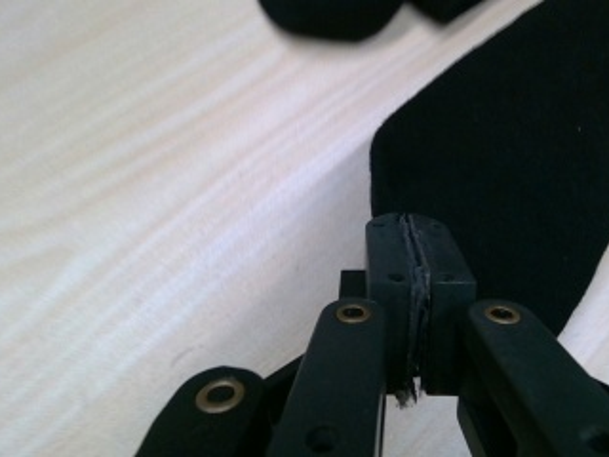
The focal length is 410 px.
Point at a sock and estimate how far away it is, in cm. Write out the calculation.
Location: (335, 19)
Edge pixels: (273, 19), (389, 19)
Size in the image = 389 − 273 = 116 px
Actual size ≈ 5.8 cm
Depth = focal length × actual size / size in the image = 410 × 5.8 / 116 = 20.5 cm
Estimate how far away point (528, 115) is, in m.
0.18
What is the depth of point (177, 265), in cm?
15.4
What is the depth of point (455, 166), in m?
0.17
